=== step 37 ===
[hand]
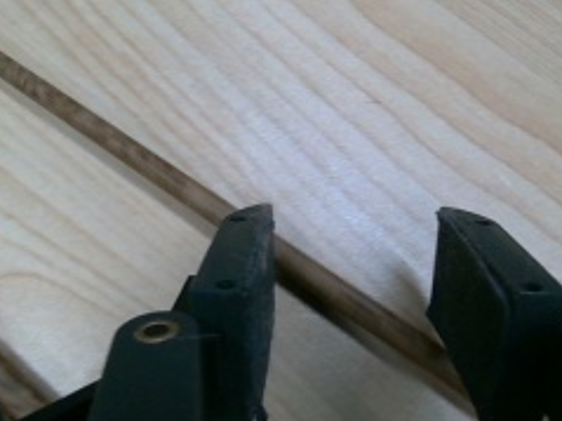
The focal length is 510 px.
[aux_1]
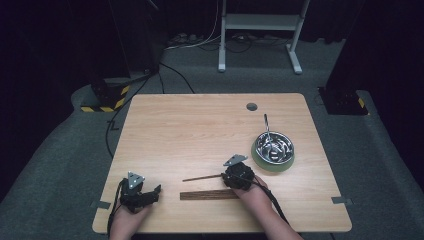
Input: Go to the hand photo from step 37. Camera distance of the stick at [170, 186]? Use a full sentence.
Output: From where the picture was taken, the stick at [170, 186] is about 4.7 inches away.
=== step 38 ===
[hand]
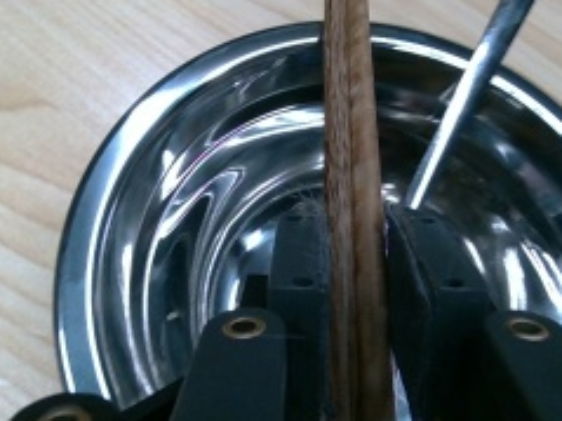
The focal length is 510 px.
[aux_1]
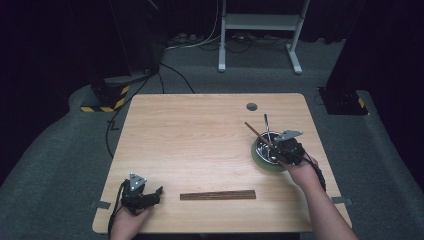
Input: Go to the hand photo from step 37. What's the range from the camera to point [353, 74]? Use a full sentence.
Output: Seen from the camera, point [353, 74] lies at a depth of 5.3 inches.
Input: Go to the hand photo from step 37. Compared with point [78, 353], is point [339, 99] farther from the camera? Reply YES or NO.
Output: YES
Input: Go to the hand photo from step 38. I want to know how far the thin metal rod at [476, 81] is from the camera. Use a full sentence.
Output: The depth of the thin metal rod at [476, 81] is 5.3 inches.
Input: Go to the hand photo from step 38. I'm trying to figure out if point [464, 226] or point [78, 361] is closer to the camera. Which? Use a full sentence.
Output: Comparing point [464, 226] and point [78, 361], the smaller distance from the camera belongs to point [78, 361].
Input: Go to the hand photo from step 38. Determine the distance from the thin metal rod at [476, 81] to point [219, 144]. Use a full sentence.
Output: distance from the thin metal rod at [476, 81] to point [219, 144] is roughly 2.8 inches
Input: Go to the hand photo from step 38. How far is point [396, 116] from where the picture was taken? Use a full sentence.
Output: The distance between the lens and point [396, 116] is 5.9 inches.
